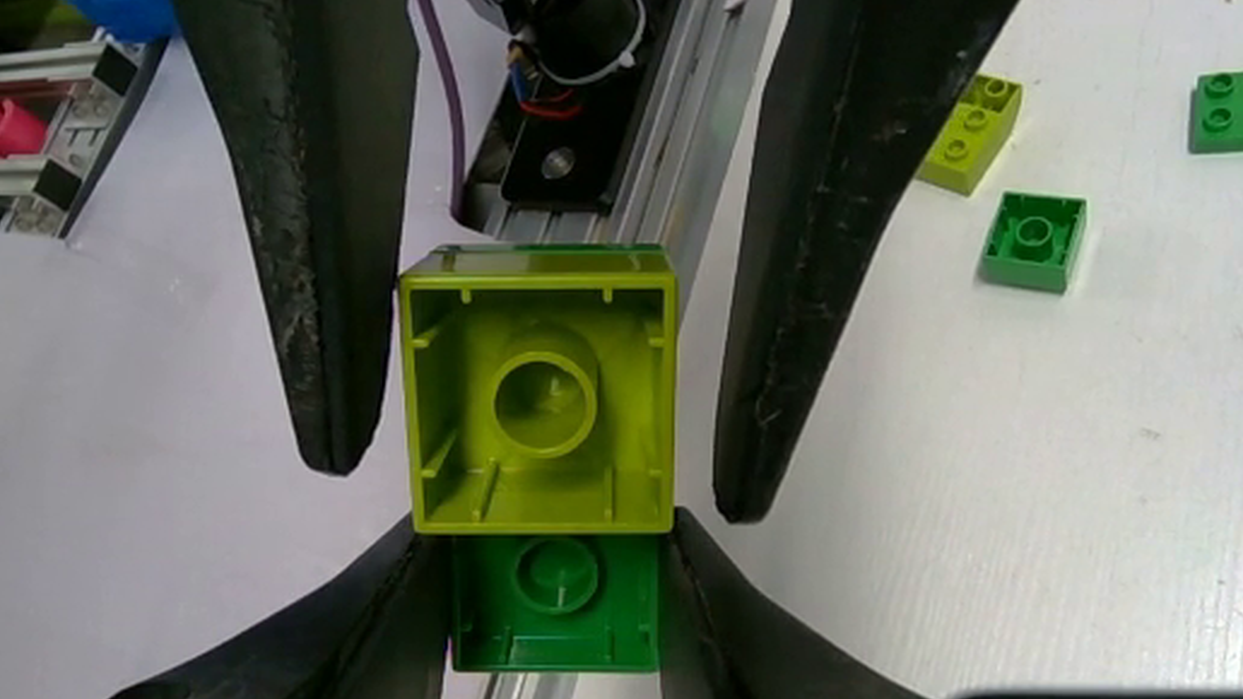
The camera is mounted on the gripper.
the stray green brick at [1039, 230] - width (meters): 0.034
